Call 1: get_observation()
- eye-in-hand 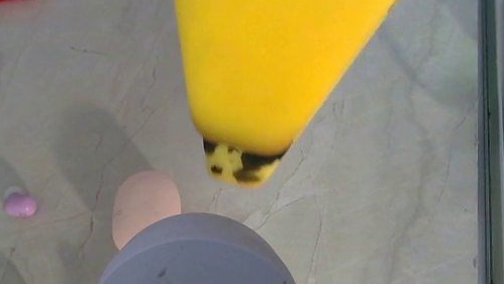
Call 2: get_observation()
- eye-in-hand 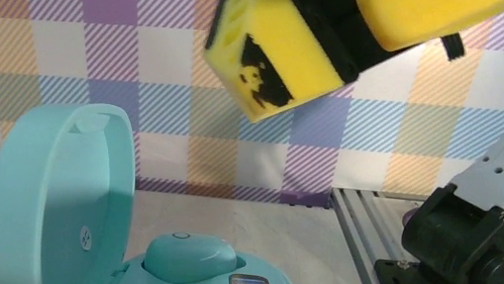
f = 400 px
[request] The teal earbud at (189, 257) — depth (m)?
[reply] 0.083 m
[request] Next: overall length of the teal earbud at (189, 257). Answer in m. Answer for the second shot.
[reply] 0.020 m
